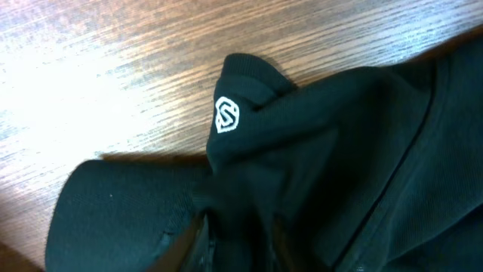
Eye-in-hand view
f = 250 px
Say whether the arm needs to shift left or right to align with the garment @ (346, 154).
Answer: I'd say right.
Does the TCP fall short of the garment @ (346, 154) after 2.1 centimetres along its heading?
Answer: yes
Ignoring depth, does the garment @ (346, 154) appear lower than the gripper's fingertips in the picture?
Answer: No.
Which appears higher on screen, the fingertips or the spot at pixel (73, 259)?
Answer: The fingertips are higher in the picture.
